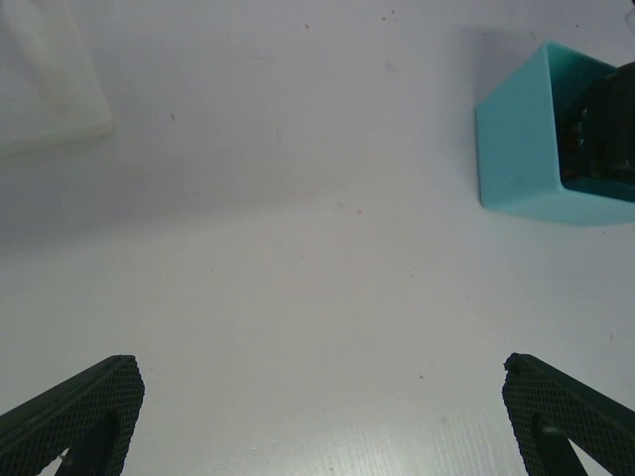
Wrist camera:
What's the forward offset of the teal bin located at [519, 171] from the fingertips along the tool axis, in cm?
18.9 centimetres

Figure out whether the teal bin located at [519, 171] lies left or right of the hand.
Right

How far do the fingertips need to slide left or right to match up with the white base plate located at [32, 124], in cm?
Left 14.1 centimetres

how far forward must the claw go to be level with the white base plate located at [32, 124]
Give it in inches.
4.9 inches

